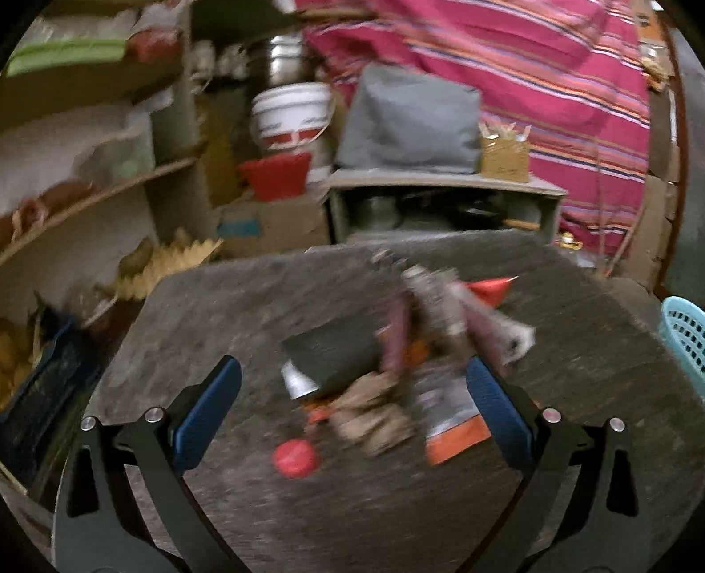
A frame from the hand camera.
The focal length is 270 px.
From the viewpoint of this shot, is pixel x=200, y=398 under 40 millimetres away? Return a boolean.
false
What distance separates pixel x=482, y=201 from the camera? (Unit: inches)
32.6 inches
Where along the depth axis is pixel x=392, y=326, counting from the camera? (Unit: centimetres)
20.7 centimetres
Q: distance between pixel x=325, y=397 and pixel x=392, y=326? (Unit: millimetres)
76 millimetres
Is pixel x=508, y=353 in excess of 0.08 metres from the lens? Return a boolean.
true
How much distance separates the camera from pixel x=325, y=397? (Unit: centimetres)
20.1 centimetres
